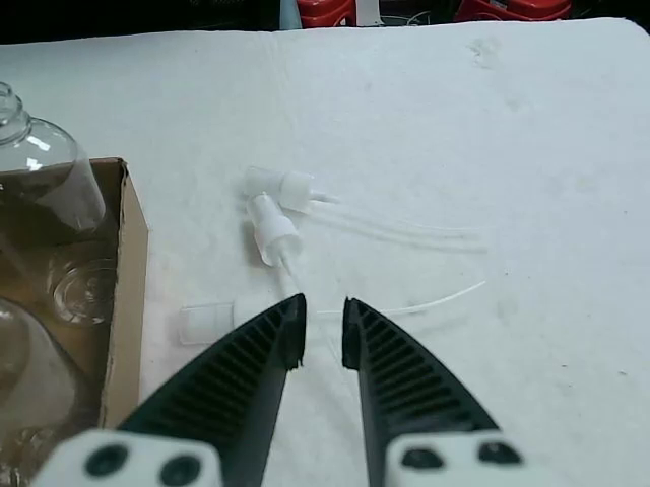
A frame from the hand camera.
Q1. Estimate depth: the spot at pixel (347, 451). Reply in plain English.
A1. Close to 7.5 inches.

Q2. how far between the loose spray tops near (208, 319) and the box wall near (127, 264)
Reply in plain English.
A2. Best guess: 1.9 inches.

Q3. Report the depth value at the spot at pixel (130, 219). Reply in plain English.
A3. It's 8.2 inches away.

Q4. What depth would a depth sensor at the camera report for the box wall near (127, 264)? Reply in plain English.
A4. It's 7.7 inches away.

Q5. Need to know the nearer one: the loose spray tops near (208, 319) or the spot at pixel (561, 129). Reply in plain English.
A5. The loose spray tops near (208, 319), I think.

